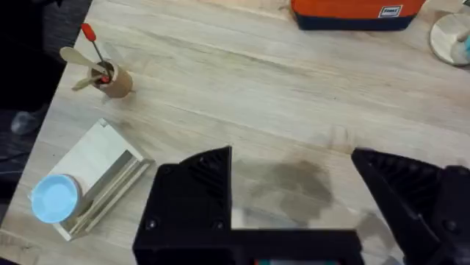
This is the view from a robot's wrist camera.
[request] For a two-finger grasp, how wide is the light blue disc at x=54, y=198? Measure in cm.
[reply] 8.0 centimeters
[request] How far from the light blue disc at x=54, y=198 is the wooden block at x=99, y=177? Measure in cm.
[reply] 7.4 centimeters
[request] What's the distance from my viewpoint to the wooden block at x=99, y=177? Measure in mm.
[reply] 454 millimeters
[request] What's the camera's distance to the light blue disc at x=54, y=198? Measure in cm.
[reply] 43.5 centimeters
